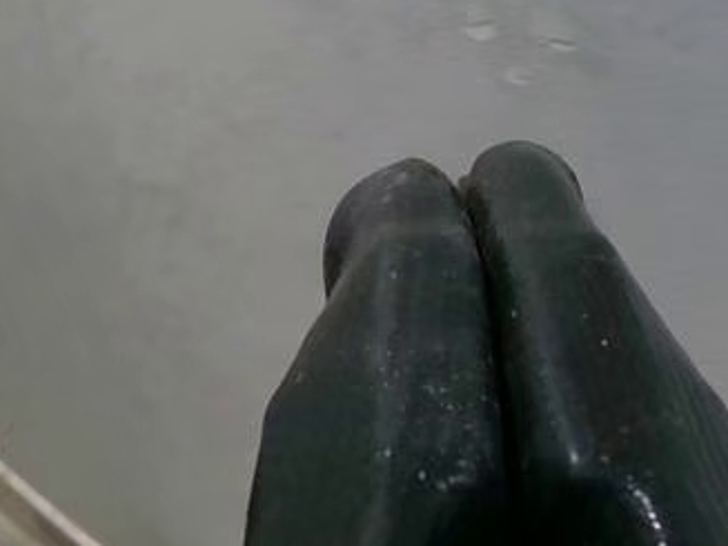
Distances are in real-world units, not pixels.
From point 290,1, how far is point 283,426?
450 millimetres

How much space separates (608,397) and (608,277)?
13mm

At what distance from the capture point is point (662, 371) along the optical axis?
0.064 meters

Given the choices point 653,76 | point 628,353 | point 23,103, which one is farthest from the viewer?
point 23,103

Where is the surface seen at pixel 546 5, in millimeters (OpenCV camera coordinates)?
(80, -118, 385)

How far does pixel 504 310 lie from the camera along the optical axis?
0.236 ft

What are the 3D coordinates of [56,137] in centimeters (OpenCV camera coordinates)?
(-24.3, -10.9, 71.5)

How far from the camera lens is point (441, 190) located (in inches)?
3.61

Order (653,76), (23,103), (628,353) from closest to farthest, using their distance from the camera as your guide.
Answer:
(628,353), (653,76), (23,103)

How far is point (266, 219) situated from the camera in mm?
582

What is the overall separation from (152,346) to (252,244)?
20.3 centimetres

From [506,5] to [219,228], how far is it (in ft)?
0.951

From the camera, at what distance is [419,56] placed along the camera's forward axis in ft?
1.457

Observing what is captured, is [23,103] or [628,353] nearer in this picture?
[628,353]

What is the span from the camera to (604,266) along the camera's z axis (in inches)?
2.87

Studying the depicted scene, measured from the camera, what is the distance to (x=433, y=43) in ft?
1.428

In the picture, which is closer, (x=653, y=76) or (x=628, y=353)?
(x=628, y=353)

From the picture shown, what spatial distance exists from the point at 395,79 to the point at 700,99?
6.37 inches

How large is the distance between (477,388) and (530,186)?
0.029 meters

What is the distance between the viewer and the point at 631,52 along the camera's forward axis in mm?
369

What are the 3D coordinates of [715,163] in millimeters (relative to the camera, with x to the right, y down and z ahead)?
(146, -45, 365)

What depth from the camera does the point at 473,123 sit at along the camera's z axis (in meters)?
0.440
